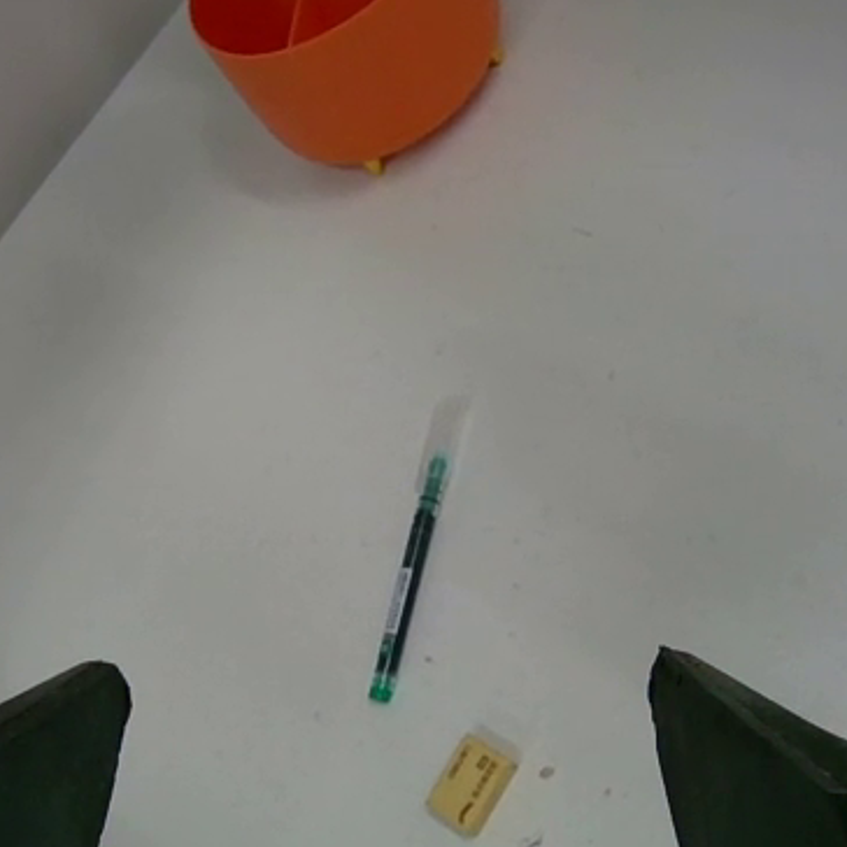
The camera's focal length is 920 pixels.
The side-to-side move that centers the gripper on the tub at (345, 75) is 2.8 cm left.
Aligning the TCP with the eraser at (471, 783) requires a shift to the right.
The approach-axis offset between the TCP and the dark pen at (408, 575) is 17.1 cm.
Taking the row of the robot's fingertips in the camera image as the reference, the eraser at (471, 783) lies below it.
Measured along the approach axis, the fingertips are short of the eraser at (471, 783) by 8.0 cm.
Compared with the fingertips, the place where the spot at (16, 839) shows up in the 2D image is lower.
